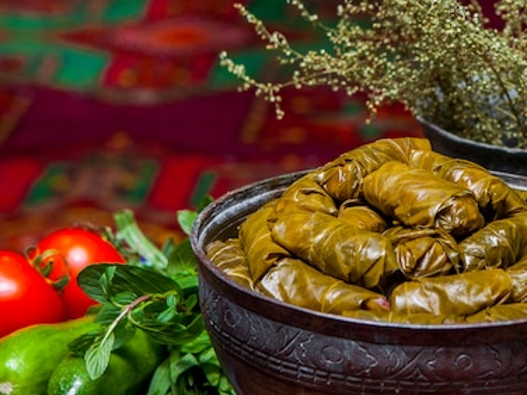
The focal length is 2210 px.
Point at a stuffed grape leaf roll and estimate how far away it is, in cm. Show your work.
Pixel: (338, 248)
Endpoints: (274, 223), (398, 272)
Size in pixels = √((398 − 274)² + (272 − 223)²) = 133 px
True size ≈ 6.4 cm
Depth = focal length × true size ÷ size in pixels = 2210 × 6.4 ÷ 133 = 106.3 cm
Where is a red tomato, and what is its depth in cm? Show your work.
Pixel: (72, 261)
Endpoints: (67, 318), (77, 229)
Size in pixels = √((77 − 67)² + (318 − 229)²) = 90 px
True size ≈ 5.4 cm
Depth = focal length × true size ÷ size in pixels = 2210 × 5.4 ÷ 90 = 132.6 cm
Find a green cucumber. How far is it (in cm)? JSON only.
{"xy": [105, 387], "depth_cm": 116.6}
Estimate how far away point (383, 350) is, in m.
1.017
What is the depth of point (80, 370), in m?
1.167
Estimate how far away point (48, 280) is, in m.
1.299
